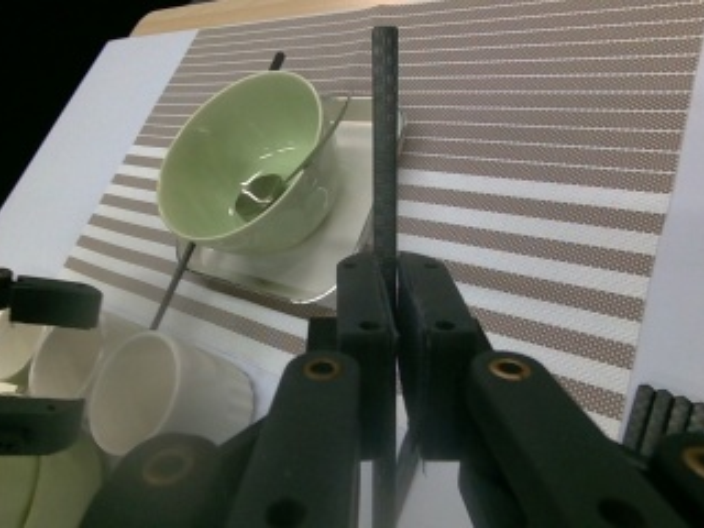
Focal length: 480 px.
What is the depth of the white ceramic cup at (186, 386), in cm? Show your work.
True size: about 8.5 cm
Opposite edges: (88, 398), (247, 379)
Size in pixels = sqrt((247 - 88)^2 + (398 - 379)^2) = 160 px
Depth = focal length * true size / size in pixels = 480 * 8.5 / 160 = 25.5 cm
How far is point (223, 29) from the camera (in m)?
0.487
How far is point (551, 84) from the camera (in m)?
0.289
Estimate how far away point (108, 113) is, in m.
0.521
